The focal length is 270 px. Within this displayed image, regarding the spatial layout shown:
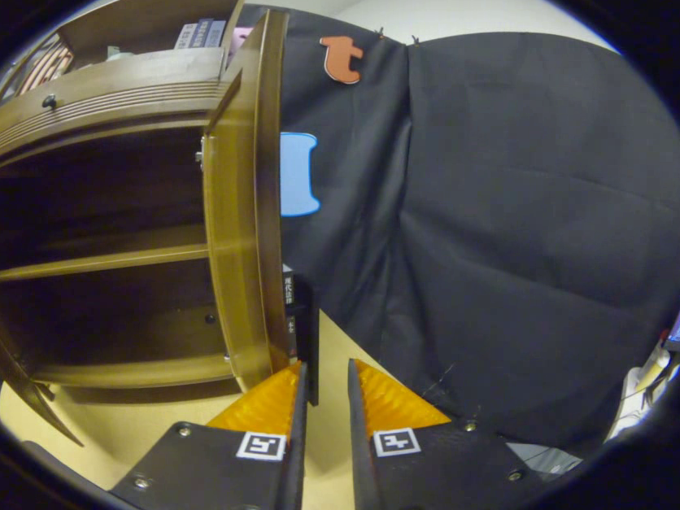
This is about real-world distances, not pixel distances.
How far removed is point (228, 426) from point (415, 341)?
1.064m

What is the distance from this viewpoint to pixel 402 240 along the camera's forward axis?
98.2cm

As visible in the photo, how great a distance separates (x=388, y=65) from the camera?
82.7 centimetres

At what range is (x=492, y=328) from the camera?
68.9 centimetres

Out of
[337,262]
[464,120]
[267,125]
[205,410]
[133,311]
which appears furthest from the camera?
[337,262]

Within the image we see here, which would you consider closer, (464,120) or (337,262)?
(464,120)

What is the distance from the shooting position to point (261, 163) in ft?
0.339

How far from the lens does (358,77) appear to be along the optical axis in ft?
2.616

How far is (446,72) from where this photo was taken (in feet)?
2.181

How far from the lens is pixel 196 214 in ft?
1.737

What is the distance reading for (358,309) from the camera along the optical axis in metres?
1.069

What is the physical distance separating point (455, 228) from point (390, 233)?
28.0 cm

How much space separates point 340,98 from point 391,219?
56.0 cm

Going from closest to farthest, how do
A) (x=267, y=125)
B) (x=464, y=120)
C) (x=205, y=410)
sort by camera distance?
(x=267, y=125) → (x=205, y=410) → (x=464, y=120)

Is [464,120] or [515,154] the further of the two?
[464,120]

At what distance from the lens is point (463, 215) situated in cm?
74.8

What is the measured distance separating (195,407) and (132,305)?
375 mm

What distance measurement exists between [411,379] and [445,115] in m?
1.218

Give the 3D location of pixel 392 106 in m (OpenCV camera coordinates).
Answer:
(0.211, -0.637, 0.832)

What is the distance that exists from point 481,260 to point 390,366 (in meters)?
0.752

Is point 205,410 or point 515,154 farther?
point 515,154

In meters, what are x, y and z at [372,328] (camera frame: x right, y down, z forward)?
(0.148, 0.373, 1.124)

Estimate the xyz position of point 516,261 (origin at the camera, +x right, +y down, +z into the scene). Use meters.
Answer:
(0.503, 0.020, 0.621)
